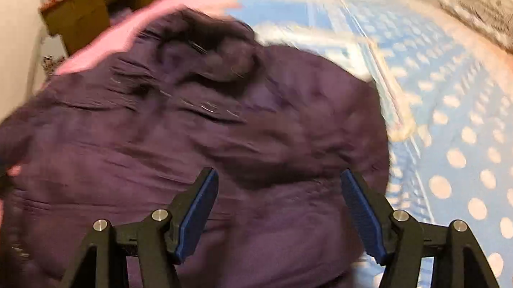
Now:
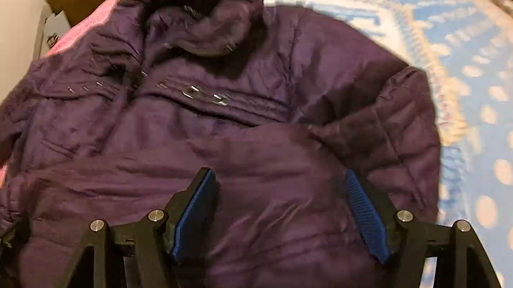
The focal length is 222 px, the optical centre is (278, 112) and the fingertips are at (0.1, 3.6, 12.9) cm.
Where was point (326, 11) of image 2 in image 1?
[305, 47]
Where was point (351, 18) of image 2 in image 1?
[325, 51]
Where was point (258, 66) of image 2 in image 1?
[256, 89]
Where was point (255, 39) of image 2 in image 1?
[252, 69]
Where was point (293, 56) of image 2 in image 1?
[281, 81]
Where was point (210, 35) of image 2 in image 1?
[220, 66]
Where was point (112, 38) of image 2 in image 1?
[132, 63]
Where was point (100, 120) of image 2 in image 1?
[129, 126]
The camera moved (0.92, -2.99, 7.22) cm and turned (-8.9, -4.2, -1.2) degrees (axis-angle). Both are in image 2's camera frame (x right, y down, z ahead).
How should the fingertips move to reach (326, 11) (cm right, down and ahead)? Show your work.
Match in image 1: (305, 47)
Lens distortion: too large to triangulate
Depth ≈ 29.0 cm
Right of the camera ≈ 6.8 cm
Down from the camera ≈ -14.4 cm
From the fingertips = (right, down, depth) − fingertips = (6.8, -14.4, 29.0) − (0.1, 3.6, 12.9) = (6.7, -18.0, 16.1) cm
If I closed now, would that point be between the fingertips? no
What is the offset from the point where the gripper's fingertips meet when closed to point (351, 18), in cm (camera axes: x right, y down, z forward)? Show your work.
Match in image 1: (325, 51)
Lens distortion: too large to triangulate
Depth ≈ 27.9 cm
Right of the camera ≈ 10.2 cm
Down from the camera ≈ -13.1 cm
From the fingertips = (right, down, depth) − fingertips = (10.2, -13.1, 27.9) − (0.1, 3.6, 12.9) = (10.1, -16.7, 15.0) cm
If I closed now, would that point be between the fingertips? no
